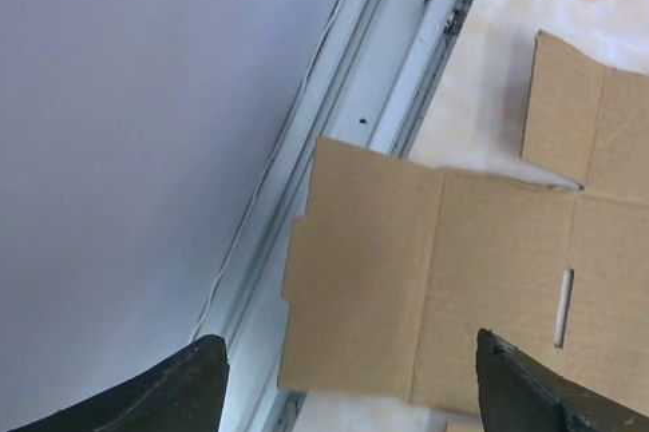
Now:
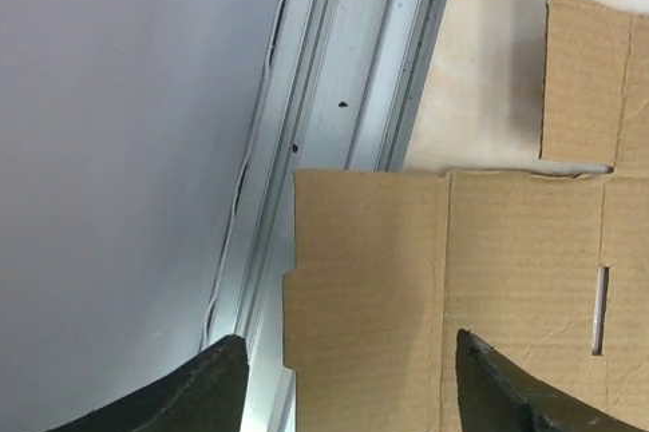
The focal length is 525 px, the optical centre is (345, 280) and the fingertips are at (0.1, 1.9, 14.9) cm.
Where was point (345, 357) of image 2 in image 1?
[334, 305]
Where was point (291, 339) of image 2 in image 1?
[291, 274]
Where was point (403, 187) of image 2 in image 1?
[404, 172]
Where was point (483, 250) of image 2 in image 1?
[467, 239]
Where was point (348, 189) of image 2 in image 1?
[359, 162]
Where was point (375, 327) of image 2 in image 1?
[364, 285]
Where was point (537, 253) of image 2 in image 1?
[513, 248]
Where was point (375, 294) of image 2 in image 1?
[368, 257]
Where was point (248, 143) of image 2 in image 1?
[276, 143]
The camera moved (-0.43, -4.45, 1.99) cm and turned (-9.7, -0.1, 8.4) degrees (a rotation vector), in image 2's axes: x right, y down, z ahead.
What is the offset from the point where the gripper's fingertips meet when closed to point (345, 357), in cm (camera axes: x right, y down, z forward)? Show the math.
Same point in image 1: (334, 305)
Lens distortion: small
Corrected for the turn = (334, 305) rotated by (9.7, 0.1, -8.4) degrees = (332, 217)
Shift in y = 217 - 357 = -140 px
Pixels from centre = 217 - 280 = -63 px
Depth = (focal length * move down - pixels from centre * move ahead) / shift = (525 * (-4.45) - (-63) * 1.99) / (-140) = (-2336.25 - (-125.37)) / (-140) = -2210.88 / (-140) = 15.8 cm
Right of the camera = (x - centre x) * depth / focal length = (345 - 345) * 15.8 / 525 = 0.0 cm
Down from the camera = (y - centre y) * depth / focal length = (357 - 280) * 15.8 / 525 = 2.3 cm
From the fingertips = (right, down, depth) - fingertips = (0.0, 2.3, 15.8) - (0.1, 1.9, 14.9) = (-0.1, 0.4, 0.9) cm
Between the fingers? maybe
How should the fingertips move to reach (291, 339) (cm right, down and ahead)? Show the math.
Same point in image 1: (291, 274)
Lens distortion: small
Corrected for the turn = (291, 274) rotated by (9.7, 0.1, -8.4) degrees = (284, 192)
Shift in y = 192 - 339 = -147 px
Pixels from centre = 192 - 280 = -88 px
Depth = (focal length * move down - pixels from centre * move ahead) / shift = (525 * (-4.45) - (-88) * 1.99) / (-147) = (-2336.25 - (-175.12)) / (-147) = -2161.13 / (-147) = 14.7 cm
Right of the camera = (x - centre x) * depth / focal length = (291 - 345) * 14.7 / 525 = -1.5 cm
Down from the camera = (y - centre y) * depth / focal length = (339 - 280) * 14.7 / 525 = 1.7 cm
From the fingertips = (right, down, depth) - fingertips = (-1.5, 1.7, 14.7) - (0.1, 1.9, 14.9) = (-1.6, -0.2, -0.2) cm
Between the fingers? yes
